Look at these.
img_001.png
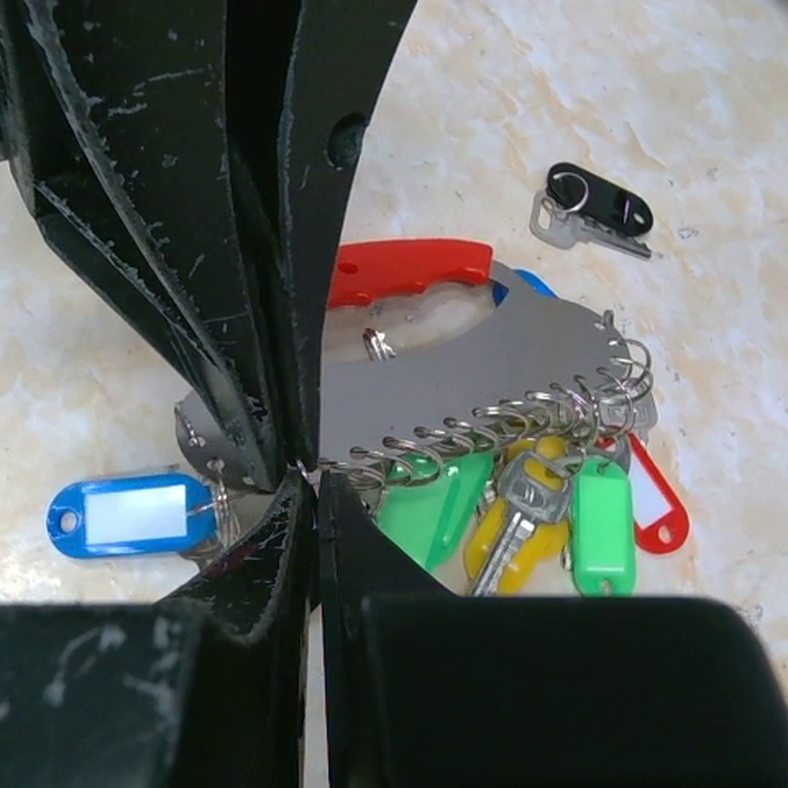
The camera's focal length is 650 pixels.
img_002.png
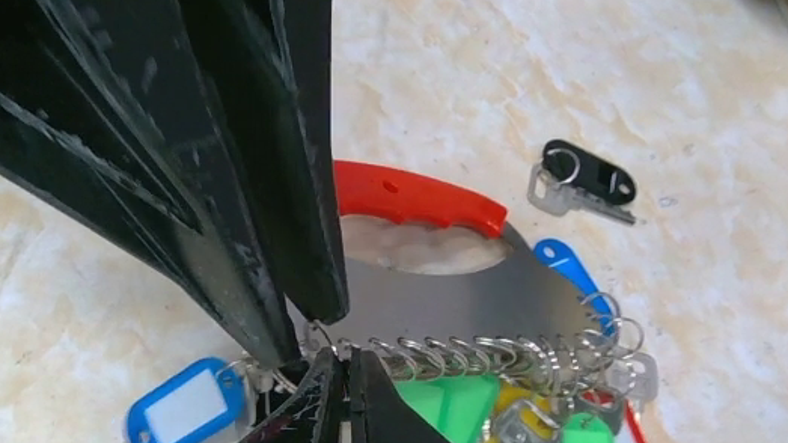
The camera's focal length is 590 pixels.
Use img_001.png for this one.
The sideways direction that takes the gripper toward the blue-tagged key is left.
